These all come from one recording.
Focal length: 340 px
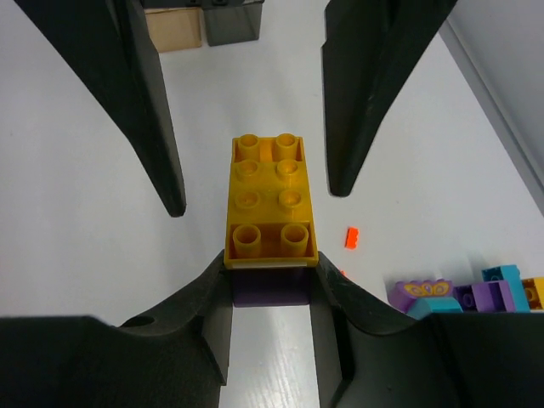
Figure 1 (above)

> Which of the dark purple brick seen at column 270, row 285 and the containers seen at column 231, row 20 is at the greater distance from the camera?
The containers
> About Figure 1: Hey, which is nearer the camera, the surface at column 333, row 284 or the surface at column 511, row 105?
The surface at column 333, row 284
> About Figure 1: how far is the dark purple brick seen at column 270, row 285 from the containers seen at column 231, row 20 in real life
39 cm
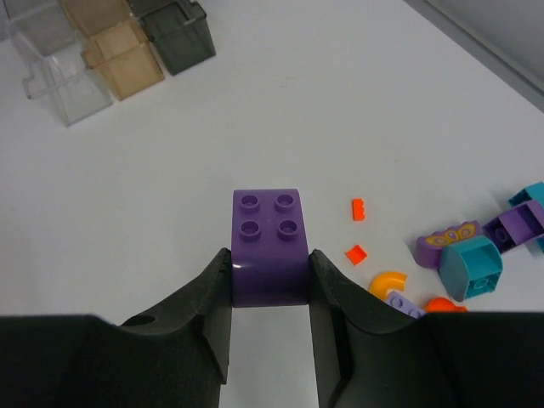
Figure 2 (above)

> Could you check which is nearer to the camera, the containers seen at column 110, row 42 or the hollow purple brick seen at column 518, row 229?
The hollow purple brick
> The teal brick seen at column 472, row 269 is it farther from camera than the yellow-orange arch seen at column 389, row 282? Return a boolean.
False
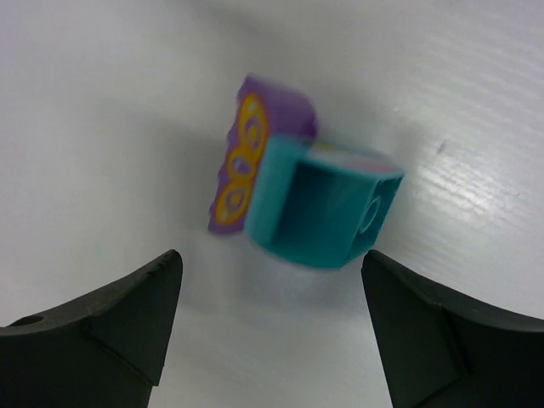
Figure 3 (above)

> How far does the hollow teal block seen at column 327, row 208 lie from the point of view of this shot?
10 cm
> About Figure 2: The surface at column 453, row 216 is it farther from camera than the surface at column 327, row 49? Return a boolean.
False
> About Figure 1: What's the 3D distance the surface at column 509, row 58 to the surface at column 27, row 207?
67 cm
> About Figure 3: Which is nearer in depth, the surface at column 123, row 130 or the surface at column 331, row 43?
The surface at column 331, row 43
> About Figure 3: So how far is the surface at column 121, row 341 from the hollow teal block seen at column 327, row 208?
7 cm
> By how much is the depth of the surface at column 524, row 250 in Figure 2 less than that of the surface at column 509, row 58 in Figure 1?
15 cm
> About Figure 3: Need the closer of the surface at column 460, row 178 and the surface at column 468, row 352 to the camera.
The surface at column 468, row 352
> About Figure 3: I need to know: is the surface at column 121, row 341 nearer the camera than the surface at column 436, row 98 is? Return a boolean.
True
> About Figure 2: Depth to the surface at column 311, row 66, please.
46 cm
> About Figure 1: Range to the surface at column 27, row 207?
36 cm
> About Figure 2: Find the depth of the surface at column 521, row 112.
40 cm
